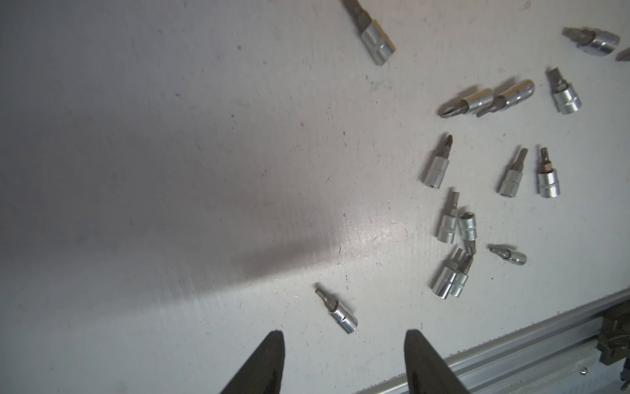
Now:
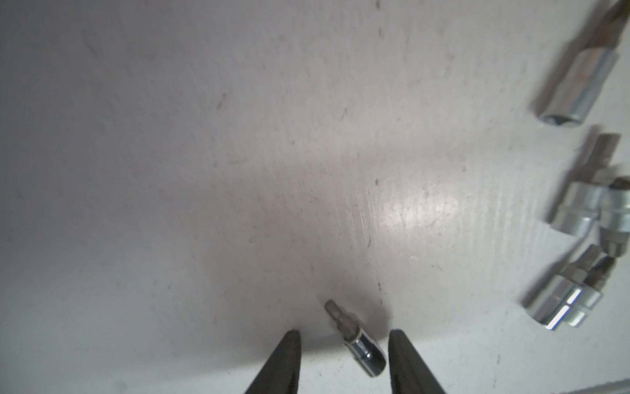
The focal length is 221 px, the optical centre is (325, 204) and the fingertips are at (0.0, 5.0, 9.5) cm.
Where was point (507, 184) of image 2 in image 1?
[412, 216]
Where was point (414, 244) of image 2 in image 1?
[366, 250]
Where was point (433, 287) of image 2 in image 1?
[378, 277]
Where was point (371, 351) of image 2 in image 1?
[347, 317]
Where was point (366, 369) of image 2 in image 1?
[344, 328]
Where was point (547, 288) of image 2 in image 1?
[440, 275]
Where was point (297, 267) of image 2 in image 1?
[298, 265]
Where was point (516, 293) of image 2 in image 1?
[425, 280]
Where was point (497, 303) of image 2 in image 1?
[415, 286]
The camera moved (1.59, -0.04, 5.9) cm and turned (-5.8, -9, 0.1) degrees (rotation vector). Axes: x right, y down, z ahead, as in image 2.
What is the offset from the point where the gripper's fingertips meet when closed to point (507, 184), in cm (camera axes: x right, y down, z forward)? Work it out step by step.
Same point in image 1: (412, 216)
Lens distortion: small
Corrected for the turn = (412, 216) rotated by (5.8, 9, -0.1) degrees = (455, 193)
Disparity in x = 455 - 507 = -52 px
Pixels from centre = 455 - 325 = 130 px
Depth = (focal length * move right - pixels from centre * move ahead) / disparity = (221 * 1.59 - 130 * 5.9) / (-52) = (351.39 - 767) / (-52) = -415.61 / (-52) = 8.0 cm
Right of the camera = (x - centre x) * depth / focal length = (507 - 325) * 8.0 / 221 = 6.6 cm
Down from the camera = (y - centre y) * depth / focal length = (184 - 204) * 8.0 / 221 = -0.7 cm
Offset = (right, down, depth) - fingertips = (6.6, -0.7, 8.0) - (0.0, 5.0, 9.5) = (6.6, -5.7, -1.5) cm
Is that point where the fingertips would close? no
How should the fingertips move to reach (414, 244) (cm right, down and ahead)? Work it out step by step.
Same point in image 1: (366, 250)
Lens distortion: small, but non-square pixels can throw off triangulation
Depth by eye: about 8.6 cm
Right of the camera: about 3.5 cm
Down from the camera: about 1.4 cm
Offset = (right, down, depth) - fingertips = (3.5, 1.4, 8.6) - (0.0, 5.0, 9.5) = (3.5, -3.6, -0.9) cm
Is that point where the fingertips would close? no
